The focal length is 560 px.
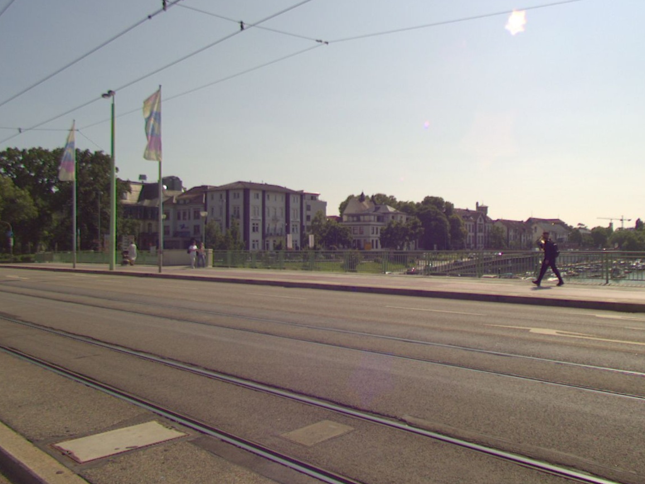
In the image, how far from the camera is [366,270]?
2621 cm

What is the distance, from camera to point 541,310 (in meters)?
13.7

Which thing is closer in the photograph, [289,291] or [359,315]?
[359,315]

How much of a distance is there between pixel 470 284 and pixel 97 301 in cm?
1204

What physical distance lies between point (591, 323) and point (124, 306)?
10.6m

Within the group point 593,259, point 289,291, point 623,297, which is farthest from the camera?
point 289,291

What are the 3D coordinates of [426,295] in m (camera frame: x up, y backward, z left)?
(-1.64, -17.19, -3.26)

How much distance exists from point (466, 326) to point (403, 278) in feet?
44.2

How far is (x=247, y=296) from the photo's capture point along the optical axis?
18.6 metres

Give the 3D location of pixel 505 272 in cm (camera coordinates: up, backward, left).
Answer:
(-114, -2074, -702)

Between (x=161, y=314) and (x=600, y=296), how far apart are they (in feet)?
37.1

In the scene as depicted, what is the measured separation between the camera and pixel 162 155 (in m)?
30.9

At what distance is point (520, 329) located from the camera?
982 cm

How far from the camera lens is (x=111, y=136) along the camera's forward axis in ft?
116

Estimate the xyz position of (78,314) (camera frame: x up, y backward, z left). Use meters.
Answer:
(-1.47, -12.07, 5.05)

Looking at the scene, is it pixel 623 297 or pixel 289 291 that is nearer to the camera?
pixel 623 297

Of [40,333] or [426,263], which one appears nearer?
[40,333]

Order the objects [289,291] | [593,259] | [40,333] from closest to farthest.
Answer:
1. [40,333]
2. [593,259]
3. [289,291]

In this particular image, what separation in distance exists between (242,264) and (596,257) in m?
20.6

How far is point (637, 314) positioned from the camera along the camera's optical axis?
1267 centimetres

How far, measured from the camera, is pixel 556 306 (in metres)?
14.1

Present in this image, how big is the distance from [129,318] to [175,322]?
138 cm

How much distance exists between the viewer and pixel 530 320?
11.4 m
